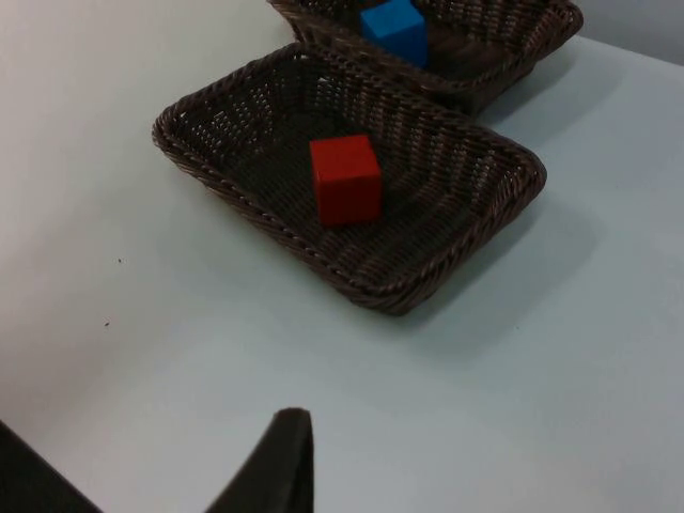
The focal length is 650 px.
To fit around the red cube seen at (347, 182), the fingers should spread 0.050 metres.
